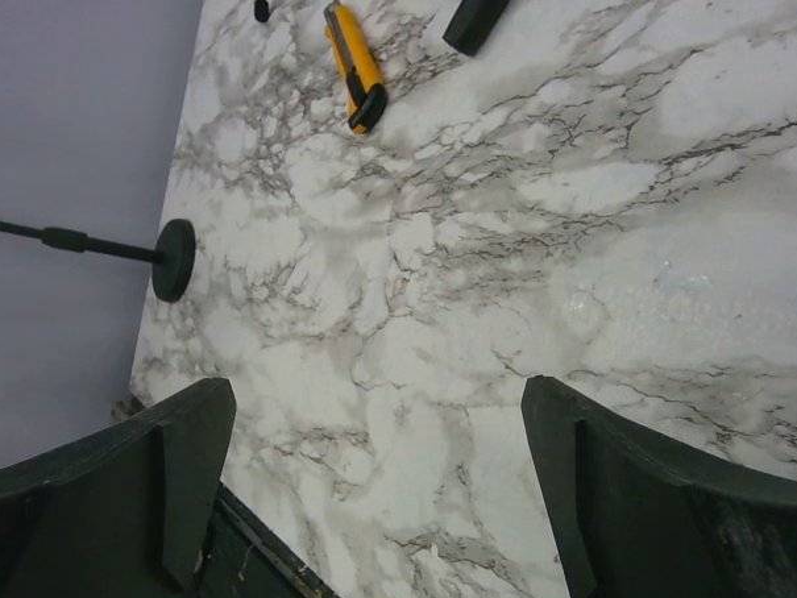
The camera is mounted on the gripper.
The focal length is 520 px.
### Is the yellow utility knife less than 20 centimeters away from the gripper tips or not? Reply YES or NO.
NO

